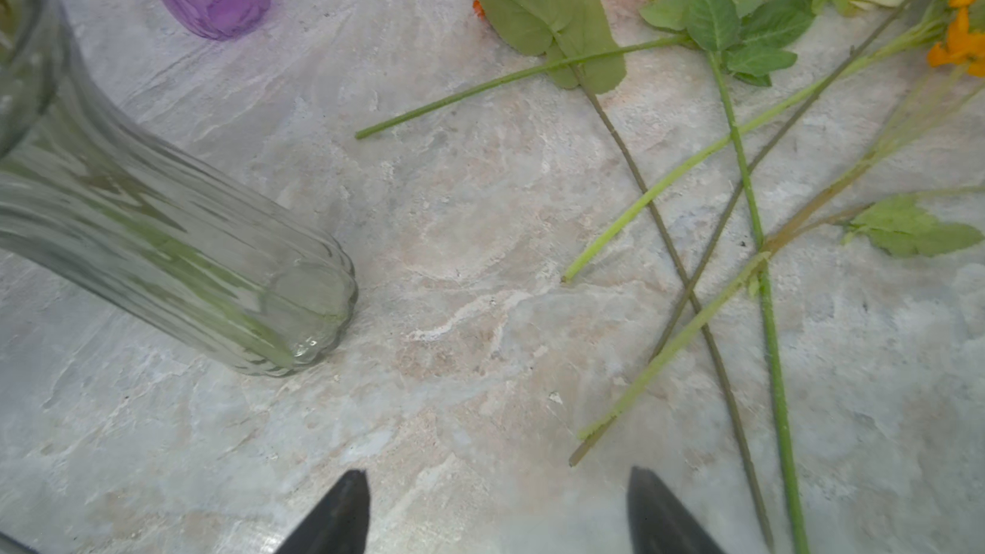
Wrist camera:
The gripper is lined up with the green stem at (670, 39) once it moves 149 millimeters right and 94 millimeters up.
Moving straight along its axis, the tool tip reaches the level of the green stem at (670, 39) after 353 millimeters.
